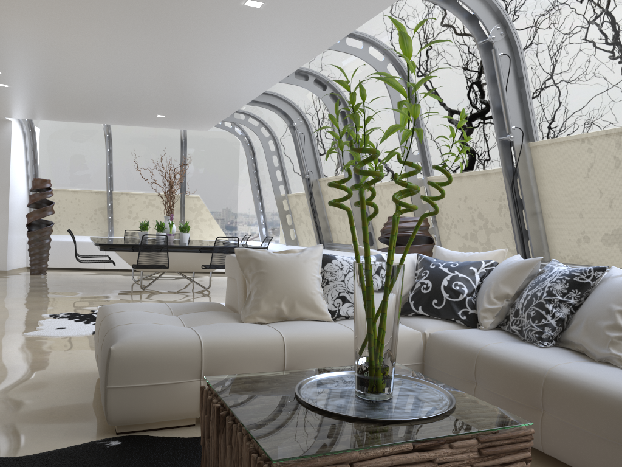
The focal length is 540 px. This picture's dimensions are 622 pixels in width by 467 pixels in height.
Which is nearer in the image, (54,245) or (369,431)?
(369,431)

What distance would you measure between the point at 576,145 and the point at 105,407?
398cm

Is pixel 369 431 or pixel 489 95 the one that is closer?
pixel 369 431

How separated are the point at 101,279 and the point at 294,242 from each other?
12.1 feet

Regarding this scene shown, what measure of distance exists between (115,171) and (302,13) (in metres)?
8.20

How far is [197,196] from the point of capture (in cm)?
1198

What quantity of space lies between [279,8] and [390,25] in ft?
5.23

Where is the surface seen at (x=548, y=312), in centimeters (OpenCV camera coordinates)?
(128, 42, 290)

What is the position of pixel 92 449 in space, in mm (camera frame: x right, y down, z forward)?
(-1010, 993, 2484)

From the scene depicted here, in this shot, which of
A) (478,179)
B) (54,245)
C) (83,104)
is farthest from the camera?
(54,245)

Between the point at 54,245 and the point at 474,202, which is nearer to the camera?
the point at 474,202

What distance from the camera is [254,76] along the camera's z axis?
658cm

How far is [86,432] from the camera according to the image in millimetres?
2703

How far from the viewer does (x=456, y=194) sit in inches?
235

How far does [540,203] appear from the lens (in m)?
4.93

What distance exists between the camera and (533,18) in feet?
14.8

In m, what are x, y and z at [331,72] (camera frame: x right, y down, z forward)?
(0.27, -2.17, 7.26)

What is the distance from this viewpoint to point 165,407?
2709mm

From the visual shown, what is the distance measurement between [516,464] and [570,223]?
3381 millimetres

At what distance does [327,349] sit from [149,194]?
9.61m

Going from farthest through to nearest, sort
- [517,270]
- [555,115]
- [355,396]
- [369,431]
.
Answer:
[555,115] → [517,270] → [355,396] → [369,431]

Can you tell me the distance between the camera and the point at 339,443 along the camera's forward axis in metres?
1.62

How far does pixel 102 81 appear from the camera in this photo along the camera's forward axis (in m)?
7.11
